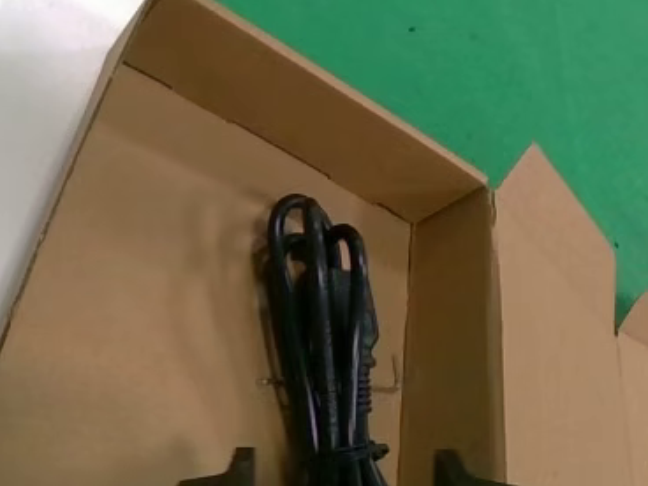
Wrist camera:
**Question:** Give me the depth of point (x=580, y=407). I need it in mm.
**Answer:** 355mm.

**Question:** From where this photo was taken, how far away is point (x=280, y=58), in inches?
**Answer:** 11.1in.

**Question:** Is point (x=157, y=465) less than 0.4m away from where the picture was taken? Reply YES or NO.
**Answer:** YES.

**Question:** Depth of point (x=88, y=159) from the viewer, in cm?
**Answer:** 26.1cm.

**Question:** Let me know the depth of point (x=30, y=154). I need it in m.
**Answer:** 0.246m.

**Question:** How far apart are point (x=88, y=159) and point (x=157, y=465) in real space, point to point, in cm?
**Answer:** 11.5cm.

